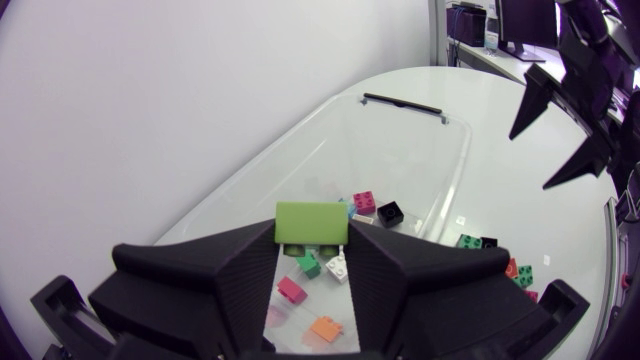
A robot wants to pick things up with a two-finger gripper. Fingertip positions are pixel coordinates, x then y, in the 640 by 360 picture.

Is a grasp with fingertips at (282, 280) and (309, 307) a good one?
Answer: No

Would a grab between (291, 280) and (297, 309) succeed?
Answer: No

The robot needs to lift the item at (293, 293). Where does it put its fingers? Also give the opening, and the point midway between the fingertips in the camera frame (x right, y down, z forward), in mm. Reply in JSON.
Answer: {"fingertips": [[283, 305], [305, 282]], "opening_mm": 46, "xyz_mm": [-22, 181, 275]}

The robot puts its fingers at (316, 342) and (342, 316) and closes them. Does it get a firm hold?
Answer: Yes

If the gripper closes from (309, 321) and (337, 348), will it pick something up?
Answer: Yes

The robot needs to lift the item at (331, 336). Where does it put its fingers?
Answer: [[313, 317], [346, 341]]

